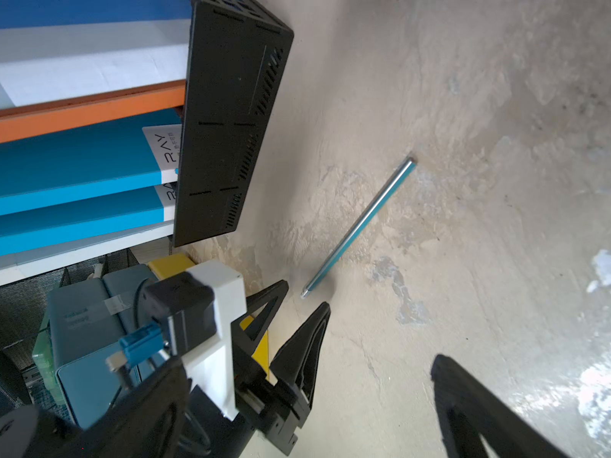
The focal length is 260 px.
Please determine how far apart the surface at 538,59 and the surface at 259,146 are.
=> about 24.5 centimetres
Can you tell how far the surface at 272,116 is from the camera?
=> about 27.9 centimetres
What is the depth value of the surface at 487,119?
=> about 14.6 centimetres
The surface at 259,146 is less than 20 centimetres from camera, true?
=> nope
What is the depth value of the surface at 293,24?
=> about 23.1 centimetres
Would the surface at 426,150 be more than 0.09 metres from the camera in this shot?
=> yep
